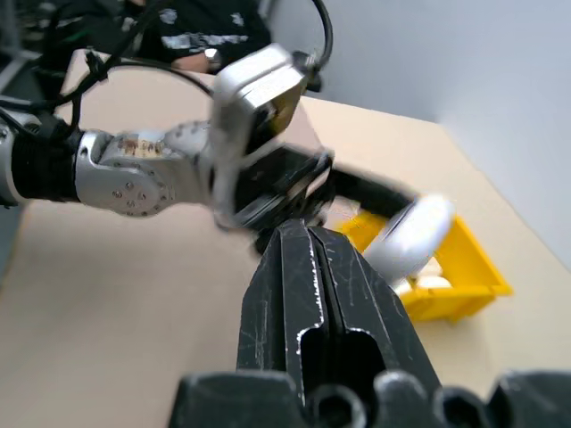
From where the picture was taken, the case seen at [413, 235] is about 5.3 in away.
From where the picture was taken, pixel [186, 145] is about 9.5 in away.
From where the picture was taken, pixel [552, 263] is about 23.0 in away.
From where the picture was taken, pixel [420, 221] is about 5.5 in away.
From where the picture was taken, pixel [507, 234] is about 23.8 in away.
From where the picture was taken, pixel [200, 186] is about 9.7 in away.
